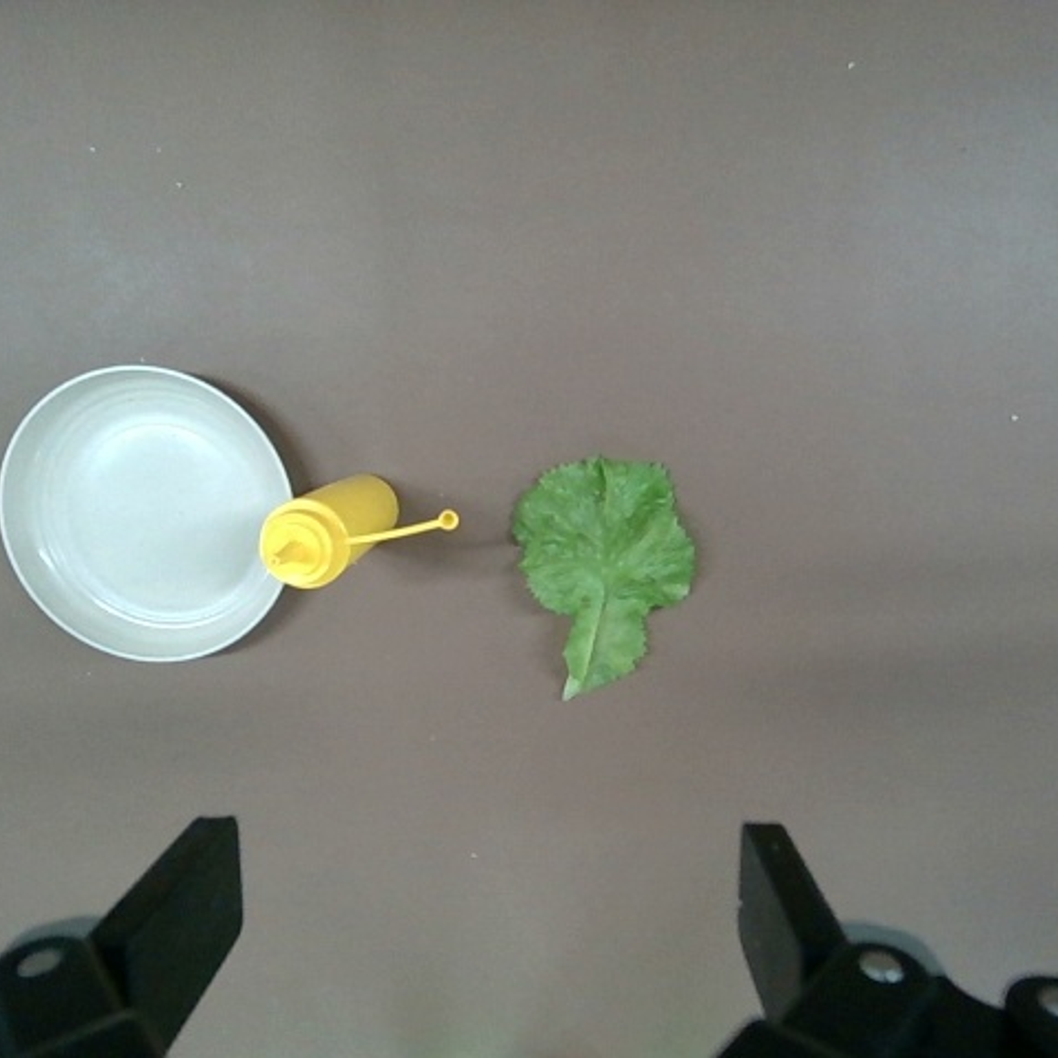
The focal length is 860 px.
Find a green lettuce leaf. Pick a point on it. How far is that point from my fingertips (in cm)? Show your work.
Where the fingertips would meet: pixel (498, 843), depth: about 16.4 cm
Green lettuce leaf: pixel (609, 552), depth: about 57.1 cm
Forward = object depth - fingertip depth = 57.1 - 16.4 = 40.7 cm
Right of the fingertips: about 4.8 cm
Down from the fingertips: about -4.7 cm
Total distance = sqrt(forward^2 + right^2 + down^2) = sqrt(40.7^2 + 4.8^2 + (-4.7)^2) = 41.3 cm
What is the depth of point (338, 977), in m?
0.649
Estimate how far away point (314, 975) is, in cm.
64.9
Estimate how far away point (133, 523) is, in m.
0.582
